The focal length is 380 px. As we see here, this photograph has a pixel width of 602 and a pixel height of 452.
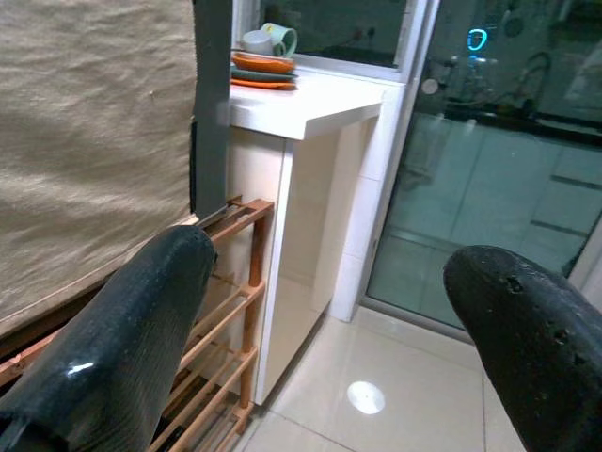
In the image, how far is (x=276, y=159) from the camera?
0.670 m

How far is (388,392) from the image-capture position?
104.9 centimetres

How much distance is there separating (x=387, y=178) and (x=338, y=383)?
0.596m

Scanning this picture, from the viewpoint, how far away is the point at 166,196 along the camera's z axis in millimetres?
448

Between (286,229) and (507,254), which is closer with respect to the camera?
(507,254)

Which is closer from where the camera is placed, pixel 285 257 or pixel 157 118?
pixel 157 118

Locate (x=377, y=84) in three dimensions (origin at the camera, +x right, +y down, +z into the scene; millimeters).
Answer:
(204, -359, 1008)

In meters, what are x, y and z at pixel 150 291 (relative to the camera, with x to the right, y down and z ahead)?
(-0.027, 0.013, 0.068)

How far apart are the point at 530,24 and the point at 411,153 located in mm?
422

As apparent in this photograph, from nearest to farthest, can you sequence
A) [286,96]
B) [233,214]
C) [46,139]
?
[46,139]
[233,214]
[286,96]

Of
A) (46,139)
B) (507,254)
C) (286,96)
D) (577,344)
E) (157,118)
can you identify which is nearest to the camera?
(577,344)

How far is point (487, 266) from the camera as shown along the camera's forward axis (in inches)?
3.27

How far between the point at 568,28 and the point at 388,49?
1.401 ft

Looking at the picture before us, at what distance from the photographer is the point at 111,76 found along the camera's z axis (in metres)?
0.338

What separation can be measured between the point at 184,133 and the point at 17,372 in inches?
11.12

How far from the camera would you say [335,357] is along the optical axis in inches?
44.85

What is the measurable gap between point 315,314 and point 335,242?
219 mm

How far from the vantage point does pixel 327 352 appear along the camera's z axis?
3.777 ft

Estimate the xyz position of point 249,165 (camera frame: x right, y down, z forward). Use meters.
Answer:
(-0.092, -0.100, 0.692)

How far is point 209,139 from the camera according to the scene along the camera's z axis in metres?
0.505

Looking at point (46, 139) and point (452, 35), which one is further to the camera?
point (452, 35)

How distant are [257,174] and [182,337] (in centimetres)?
62.2

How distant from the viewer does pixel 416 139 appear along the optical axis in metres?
1.133
